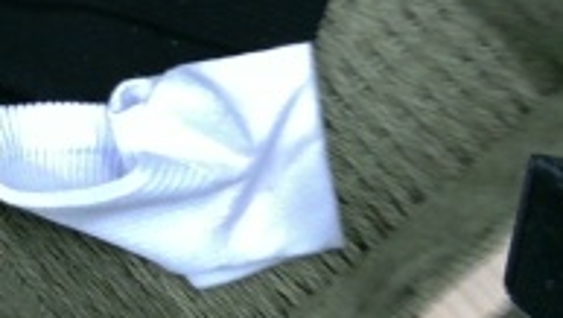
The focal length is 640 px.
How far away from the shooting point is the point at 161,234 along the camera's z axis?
22.4 centimetres

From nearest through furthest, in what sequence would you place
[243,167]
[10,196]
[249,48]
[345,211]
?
1. [10,196]
2. [243,167]
3. [249,48]
4. [345,211]

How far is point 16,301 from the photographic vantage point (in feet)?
0.74

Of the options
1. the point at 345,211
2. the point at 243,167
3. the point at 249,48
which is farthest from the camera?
the point at 345,211

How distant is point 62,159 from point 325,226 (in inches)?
4.02

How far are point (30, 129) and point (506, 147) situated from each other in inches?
6.88

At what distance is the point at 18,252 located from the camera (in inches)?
9.46

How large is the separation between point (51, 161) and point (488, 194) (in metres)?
0.15

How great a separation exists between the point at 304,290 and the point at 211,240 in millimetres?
50

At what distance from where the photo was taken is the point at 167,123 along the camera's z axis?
208 mm

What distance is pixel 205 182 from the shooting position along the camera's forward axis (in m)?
0.21

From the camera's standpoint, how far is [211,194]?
0.22 meters

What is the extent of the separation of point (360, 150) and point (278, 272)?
5.8 cm

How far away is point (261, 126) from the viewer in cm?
22.8

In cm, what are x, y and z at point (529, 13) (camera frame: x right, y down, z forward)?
(9.4, -5.7, 27.1)

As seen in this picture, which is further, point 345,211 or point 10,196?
point 345,211

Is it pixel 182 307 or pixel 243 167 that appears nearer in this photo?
pixel 243 167

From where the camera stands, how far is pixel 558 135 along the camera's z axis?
0.23 metres

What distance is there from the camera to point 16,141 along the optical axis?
20.5cm

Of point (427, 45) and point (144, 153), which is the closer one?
point (144, 153)

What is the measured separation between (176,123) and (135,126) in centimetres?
1.4

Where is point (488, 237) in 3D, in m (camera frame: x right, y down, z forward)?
(0.059, 0.023, 0.206)

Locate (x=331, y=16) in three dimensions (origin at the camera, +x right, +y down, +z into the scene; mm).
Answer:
(18, -57, 258)
